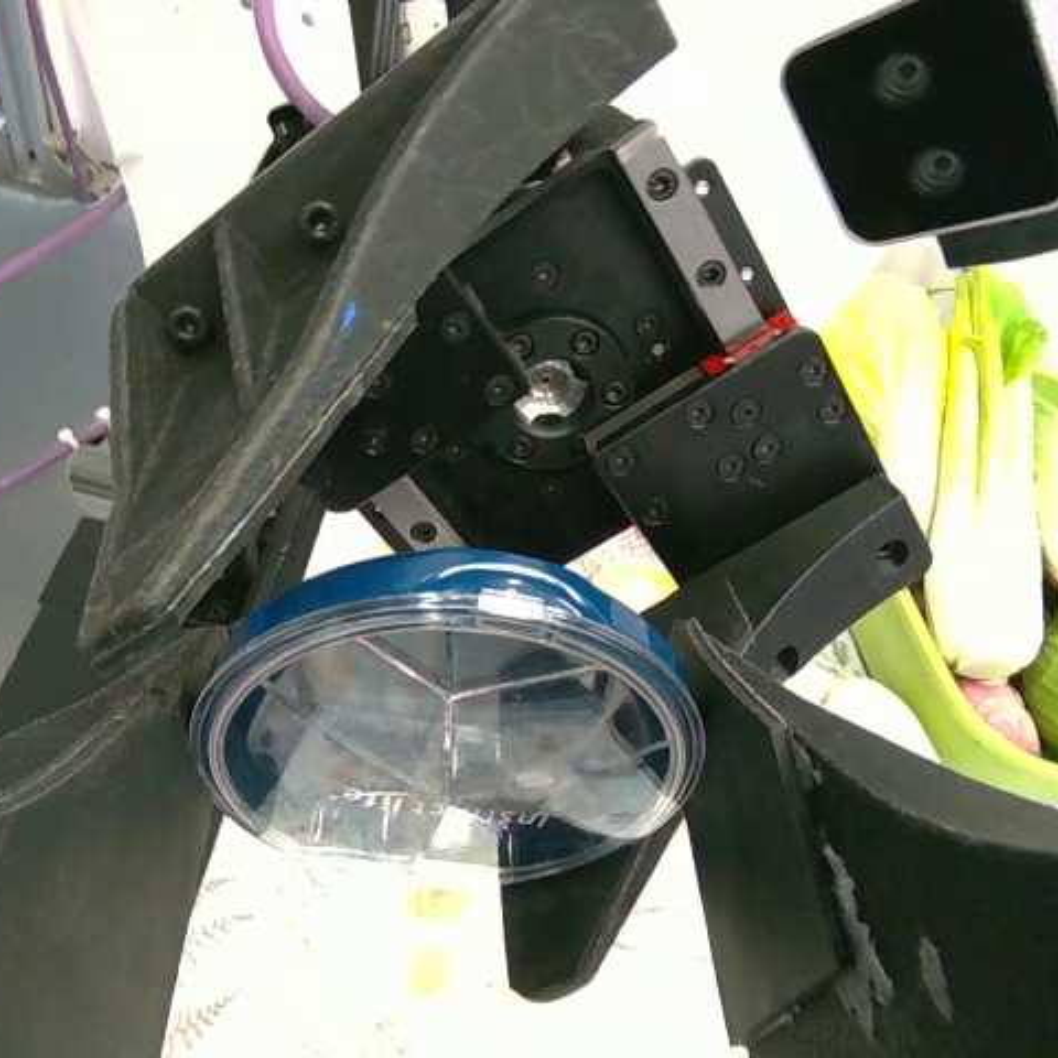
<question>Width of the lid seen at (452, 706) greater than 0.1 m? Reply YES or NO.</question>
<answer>NO</answer>
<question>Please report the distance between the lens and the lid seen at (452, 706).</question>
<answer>11.9 cm</answer>
